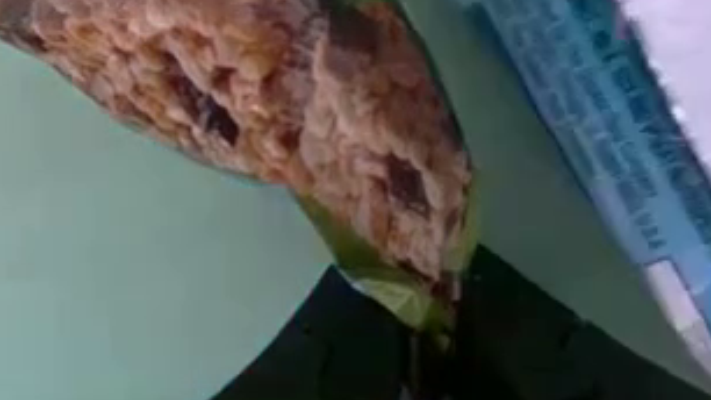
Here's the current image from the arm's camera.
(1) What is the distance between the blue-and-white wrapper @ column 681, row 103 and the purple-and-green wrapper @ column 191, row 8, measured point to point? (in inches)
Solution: Just about 2.2 in.
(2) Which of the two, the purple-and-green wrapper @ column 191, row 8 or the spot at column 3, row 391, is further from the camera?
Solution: The spot at column 3, row 391, it's more distant.
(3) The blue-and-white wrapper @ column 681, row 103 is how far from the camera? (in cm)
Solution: I'd say 8.5 cm.
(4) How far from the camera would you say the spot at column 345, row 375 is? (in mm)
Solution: Around 65 mm.
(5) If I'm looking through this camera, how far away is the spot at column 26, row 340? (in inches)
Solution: 5.6 in, roughly.
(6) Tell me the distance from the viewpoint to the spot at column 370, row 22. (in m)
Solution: Looks like 0.076 m.
